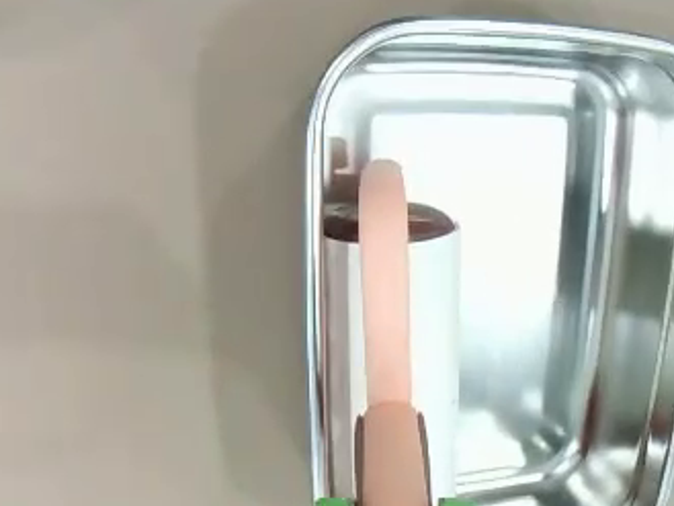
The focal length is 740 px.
Compare the depth of the surface at <95, 498> and the surface at <394, 296>; which is closer to the camera?
Answer:
The surface at <394, 296>.
How far does the surface at <636, 339> sit from the surface at <265, 377>? Roughly is fine.
Answer:
133 mm.
Which is the more distant of the surface at <539, 464> and the surface at <189, 244>?
Answer:
The surface at <539, 464>.
What depth would a depth sensor at the camera report for the surface at <560, 3>? Roughly is fine.
Answer:
240 mm.
How far away does the surface at <265, 377> sit from the point where this was shot? Roughly is fine.
Answer:
257 mm.
From the camera, how far is the surface at <636, 339>? Roughly is fine.
Answer:
251 mm.
